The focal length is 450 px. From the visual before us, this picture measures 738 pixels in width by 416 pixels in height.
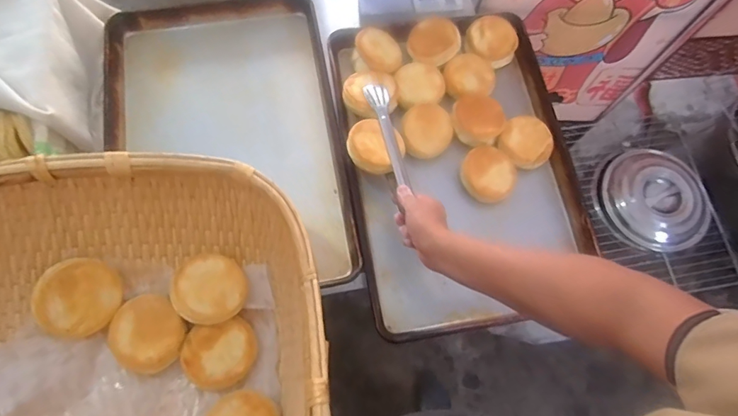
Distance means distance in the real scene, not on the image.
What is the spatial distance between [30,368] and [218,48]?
62.1 cm

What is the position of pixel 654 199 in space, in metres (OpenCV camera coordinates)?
(0.820, -0.024, 1.280)

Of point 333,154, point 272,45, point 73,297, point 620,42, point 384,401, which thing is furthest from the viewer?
point 384,401

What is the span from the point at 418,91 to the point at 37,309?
68.1cm

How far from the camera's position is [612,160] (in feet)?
4.542

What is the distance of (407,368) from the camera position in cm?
150.8

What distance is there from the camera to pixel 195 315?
2.067ft

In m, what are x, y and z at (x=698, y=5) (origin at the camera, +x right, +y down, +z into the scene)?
(0.735, -0.451, 0.992)

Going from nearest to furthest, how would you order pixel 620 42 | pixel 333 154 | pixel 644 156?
pixel 333 154, pixel 620 42, pixel 644 156

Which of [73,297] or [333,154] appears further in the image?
[333,154]

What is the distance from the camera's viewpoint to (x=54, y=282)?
58.9cm

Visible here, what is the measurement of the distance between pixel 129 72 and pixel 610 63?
1.132m

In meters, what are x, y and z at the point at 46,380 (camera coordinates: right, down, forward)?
(-0.420, 0.224, 0.597)

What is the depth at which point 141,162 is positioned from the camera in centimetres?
58.1

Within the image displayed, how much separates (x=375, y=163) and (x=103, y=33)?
59.9 cm

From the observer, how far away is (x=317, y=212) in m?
0.812

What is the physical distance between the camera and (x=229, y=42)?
90.5 centimetres

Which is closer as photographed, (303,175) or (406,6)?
(303,175)

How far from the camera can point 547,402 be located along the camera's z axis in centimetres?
154.2

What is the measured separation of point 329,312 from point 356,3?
3.145ft

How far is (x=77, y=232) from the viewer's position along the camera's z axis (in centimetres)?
63.7

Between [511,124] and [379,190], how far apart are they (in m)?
0.270
